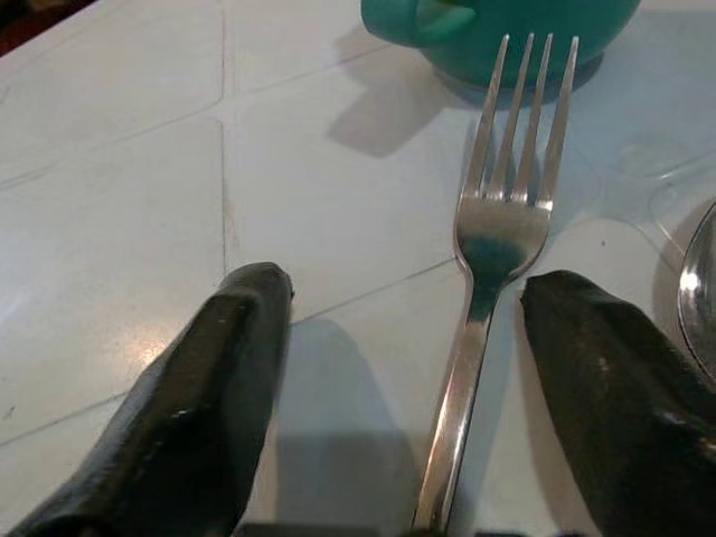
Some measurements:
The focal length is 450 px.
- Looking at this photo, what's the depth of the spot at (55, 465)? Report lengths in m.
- 0.103 m
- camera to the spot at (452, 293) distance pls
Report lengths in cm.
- 11.2 cm
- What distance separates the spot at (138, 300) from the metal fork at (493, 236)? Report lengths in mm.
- 98 mm
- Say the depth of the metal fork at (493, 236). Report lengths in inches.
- 4.4 in
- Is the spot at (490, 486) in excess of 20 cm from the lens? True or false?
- false
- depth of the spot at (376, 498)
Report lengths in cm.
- 8.8 cm
